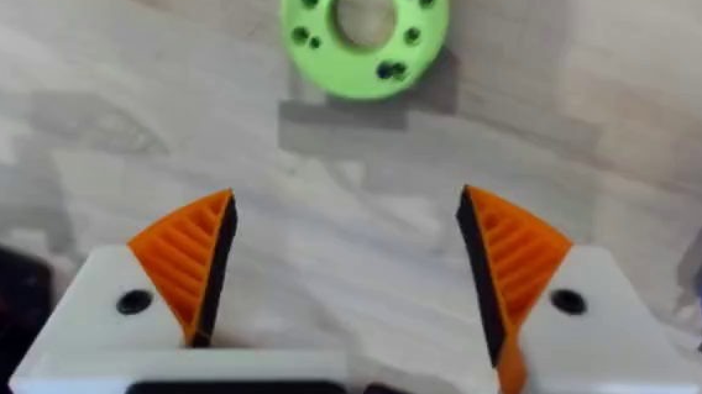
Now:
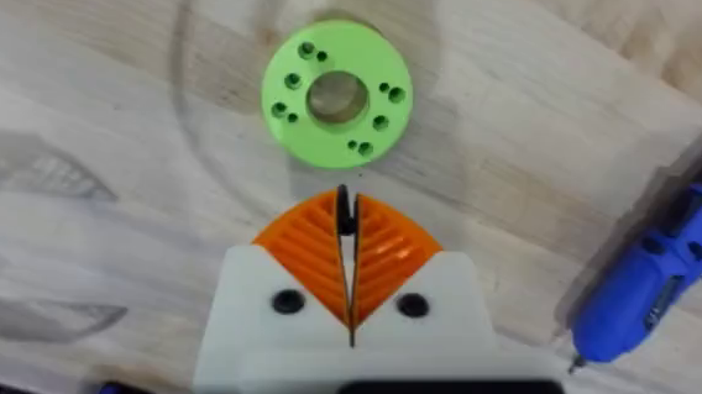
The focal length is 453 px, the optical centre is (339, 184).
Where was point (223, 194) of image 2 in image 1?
[264, 140]
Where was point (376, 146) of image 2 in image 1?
[411, 66]
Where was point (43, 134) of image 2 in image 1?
[99, 90]
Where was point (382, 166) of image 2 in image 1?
[430, 94]
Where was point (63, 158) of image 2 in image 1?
[118, 114]
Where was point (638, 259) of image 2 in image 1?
out of view
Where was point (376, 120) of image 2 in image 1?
[409, 34]
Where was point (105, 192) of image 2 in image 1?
[159, 145]
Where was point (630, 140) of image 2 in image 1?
out of view
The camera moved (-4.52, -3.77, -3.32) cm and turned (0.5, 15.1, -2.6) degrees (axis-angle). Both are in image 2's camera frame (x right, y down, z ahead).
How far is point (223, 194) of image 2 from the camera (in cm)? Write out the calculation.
Same point in image 1: (264, 140)
Lens distortion: small
Corrected for the turn = (264, 140) rotated by (-0.5, -15.1, 2.6) degrees = (135, 134)
Disparity in x = 135 − 223 = -88 px
Pixels from centre = 135 − 339 = -204 px
Depth = (focal length × move right − pixels from centre × move ahead) ÷ disparity = (453 × (-4.52) − (-204) × (-3.32)) ÷ (-88) = (-2047.56 − 677.28) ÷ (-88) = -2724.84 ÷ (-88) = 31.0 cm
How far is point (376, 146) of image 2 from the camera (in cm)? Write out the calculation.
Same point in image 1: (411, 66)
Lens distortion: small
Corrected for the turn = (411, 66) rotated by (-0.5, -15.1, 2.6) degrees = (296, 72)
Disparity in x = 296 − 376 = -80 px
Pixels from centre = 296 − 339 = -43 px
Depth = (focal length × move right − pixels from centre × move ahead) ÷ disparity = (453 × (-4.52) − (-43) × (-3.32)) ÷ (-80) = (-2047.56 − 142.76) ÷ (-80) = -2190.32 ÷ (-80) = 27.4 cm
